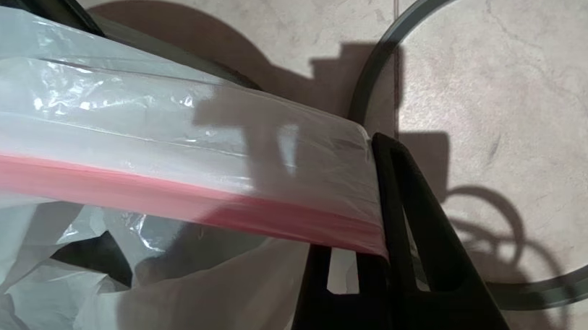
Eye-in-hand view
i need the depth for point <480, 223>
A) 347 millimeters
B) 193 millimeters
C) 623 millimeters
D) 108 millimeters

A

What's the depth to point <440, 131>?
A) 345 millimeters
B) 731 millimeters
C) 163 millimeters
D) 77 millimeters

A

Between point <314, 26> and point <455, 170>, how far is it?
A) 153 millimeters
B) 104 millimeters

A

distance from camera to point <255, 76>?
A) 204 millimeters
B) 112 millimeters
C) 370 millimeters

C

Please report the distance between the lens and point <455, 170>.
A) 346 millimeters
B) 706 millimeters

A

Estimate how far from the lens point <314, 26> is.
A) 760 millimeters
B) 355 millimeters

B

